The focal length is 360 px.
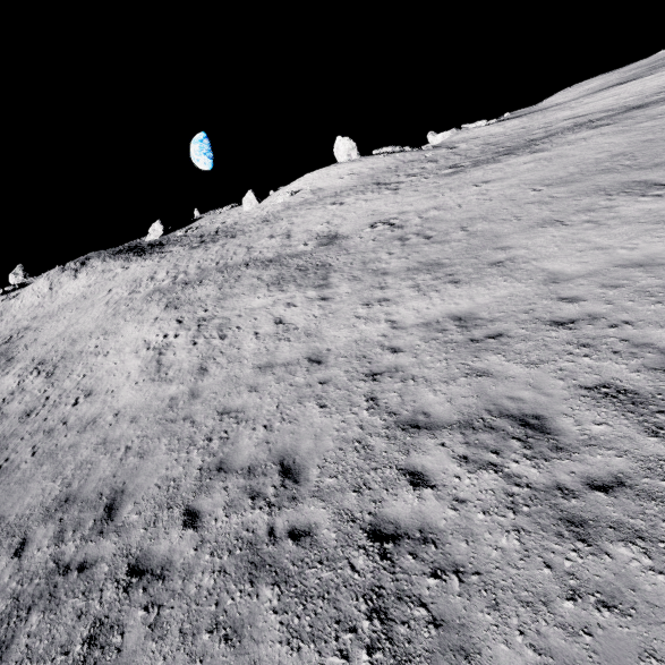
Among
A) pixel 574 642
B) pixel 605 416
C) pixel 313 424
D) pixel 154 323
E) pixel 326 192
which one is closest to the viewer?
pixel 574 642

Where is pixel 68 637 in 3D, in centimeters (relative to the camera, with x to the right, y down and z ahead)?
(-380, 438, 512)

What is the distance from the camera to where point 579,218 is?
11.9 m

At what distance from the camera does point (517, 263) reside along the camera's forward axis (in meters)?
10.9

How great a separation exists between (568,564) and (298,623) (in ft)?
10.1

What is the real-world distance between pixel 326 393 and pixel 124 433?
6.44 metres

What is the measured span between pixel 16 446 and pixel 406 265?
15.2 metres

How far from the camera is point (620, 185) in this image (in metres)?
12.9

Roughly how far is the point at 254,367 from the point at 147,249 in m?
42.1

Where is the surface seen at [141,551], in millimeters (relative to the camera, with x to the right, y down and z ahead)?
(-3326, 3789, 6213)

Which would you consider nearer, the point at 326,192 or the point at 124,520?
the point at 124,520

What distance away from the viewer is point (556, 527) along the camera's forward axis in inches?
170

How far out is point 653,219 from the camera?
10222 millimetres

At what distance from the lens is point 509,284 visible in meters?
10.1

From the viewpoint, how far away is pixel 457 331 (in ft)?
29.7

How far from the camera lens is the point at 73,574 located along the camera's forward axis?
6.23m

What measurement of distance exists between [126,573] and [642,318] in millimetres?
10202

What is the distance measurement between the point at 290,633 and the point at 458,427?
382cm

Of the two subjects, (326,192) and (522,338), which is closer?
(522,338)

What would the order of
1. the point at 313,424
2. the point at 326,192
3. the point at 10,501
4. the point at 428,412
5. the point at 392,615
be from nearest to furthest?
the point at 392,615 < the point at 428,412 < the point at 313,424 < the point at 10,501 < the point at 326,192

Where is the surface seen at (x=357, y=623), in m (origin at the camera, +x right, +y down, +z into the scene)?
(0.27, 3.25, 4.09)

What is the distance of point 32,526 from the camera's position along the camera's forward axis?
7.90 meters

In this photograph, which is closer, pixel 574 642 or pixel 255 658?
pixel 574 642
